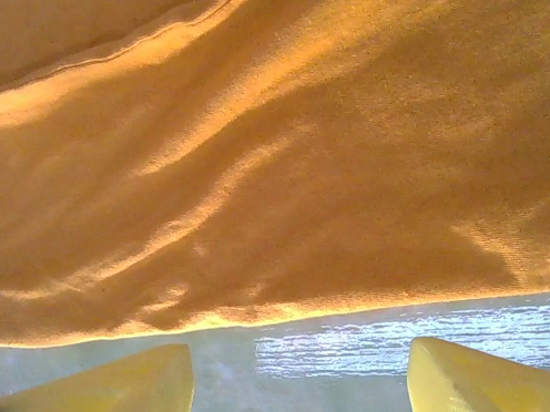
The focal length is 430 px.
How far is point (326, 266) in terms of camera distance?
15.8 cm

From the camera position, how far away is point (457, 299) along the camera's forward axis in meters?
0.144

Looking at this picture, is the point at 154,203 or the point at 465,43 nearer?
the point at 465,43

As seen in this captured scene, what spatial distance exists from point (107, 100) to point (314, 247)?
103 mm

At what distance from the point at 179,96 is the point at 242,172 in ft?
0.123

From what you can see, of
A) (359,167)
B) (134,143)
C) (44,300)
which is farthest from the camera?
(44,300)

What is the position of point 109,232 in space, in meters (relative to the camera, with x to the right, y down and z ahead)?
(-0.070, 0.011, 0.185)

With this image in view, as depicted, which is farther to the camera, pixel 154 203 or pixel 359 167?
pixel 154 203

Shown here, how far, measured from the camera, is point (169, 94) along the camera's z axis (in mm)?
165

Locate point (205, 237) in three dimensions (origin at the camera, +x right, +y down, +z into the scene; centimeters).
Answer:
(-2.7, 1.2, 17.4)

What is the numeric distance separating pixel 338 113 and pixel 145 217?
0.090m

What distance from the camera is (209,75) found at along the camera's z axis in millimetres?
157

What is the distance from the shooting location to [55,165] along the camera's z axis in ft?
0.646

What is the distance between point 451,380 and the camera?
0.071m

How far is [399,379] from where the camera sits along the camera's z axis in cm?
16.2

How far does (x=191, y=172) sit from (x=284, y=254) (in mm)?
48

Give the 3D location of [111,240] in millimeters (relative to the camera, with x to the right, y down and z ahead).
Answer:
(-68, 15, 184)

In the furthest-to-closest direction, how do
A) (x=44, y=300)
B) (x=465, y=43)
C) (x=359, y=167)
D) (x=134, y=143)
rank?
(x=44, y=300), (x=134, y=143), (x=359, y=167), (x=465, y=43)

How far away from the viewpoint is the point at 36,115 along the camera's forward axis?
192 millimetres

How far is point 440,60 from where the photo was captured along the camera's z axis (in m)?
0.129

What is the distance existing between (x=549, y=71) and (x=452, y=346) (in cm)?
8.7

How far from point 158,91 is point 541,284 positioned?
0.496 ft

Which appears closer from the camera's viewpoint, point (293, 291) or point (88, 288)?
point (293, 291)
